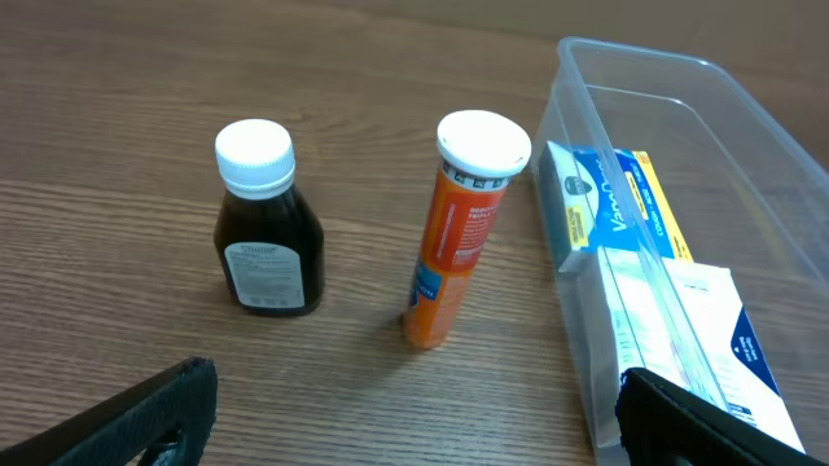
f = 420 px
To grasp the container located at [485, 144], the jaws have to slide right.
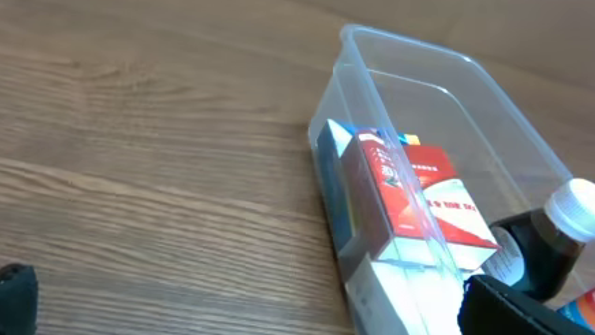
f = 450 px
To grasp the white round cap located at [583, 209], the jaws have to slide right.
